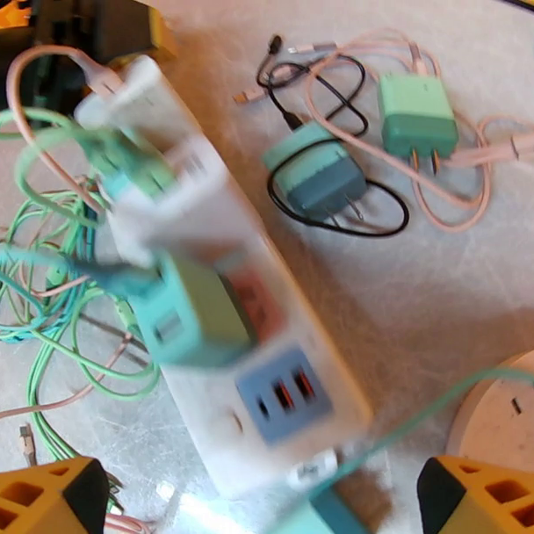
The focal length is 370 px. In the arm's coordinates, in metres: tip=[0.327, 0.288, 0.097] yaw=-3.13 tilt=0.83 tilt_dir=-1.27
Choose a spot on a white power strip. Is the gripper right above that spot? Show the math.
White power strip: pixel (251, 438)
Where the gripper would land: (291, 457)
Offset right in the image ~ -0.014 m
Offset up in the image ~ 0.006 m
Image right, in the arm's axes = (cos(yaw), sin(yaw)) = (cos(-3.13), sin(-3.13)) = (-1.000, -0.012)
Image up, in the arm's axes = (-sin(yaw), cos(yaw)) = (0.012, -1.000)
Move = offset right * image right + offset up * image up = -0.014 * (-1.000, -0.012) + 0.006 * (0.012, -1.000) = (0.014, -0.006) m
New position = tip + move = (0.327, 0.288) + (0.014, -0.006) = (0.341, 0.282) m
Length of the move = sqrt(0.014**2 + (-0.006)**2) = 0.015 m
Lined up (within 0.02 m)? 0.015 < 0.02, so yes
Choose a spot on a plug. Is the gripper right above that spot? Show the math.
Plug: pixel (420, 128)
Where the gripper would land: (291, 457)
Offset right in the image ~ 0.067 m
Offset up in the image ~ 0.147 m
Image right, in the arm's axes = (cos(yaw), sin(yaw)) = (cos(-3.13), sin(-3.13)) = (-1.000, -0.012)
Image up, in the arm's axes = (-sin(yaw), cos(yaw)) = (0.012, -1.000)
Move = offset right * image right + offset up * image up = 0.067 * (-1.000, -0.012) + 0.147 * (0.012, -1.000) = (-0.065, -0.148) m
New position = tip + move = (0.327, 0.288) + (-0.065, -0.148) = (0.262, 0.140) m
Length of the move = sqrt((-0.065)**2 + (-0.148)**2) = 0.162 m
Lined up (within 0.02 m)? 0.162 >= 0.02, so no
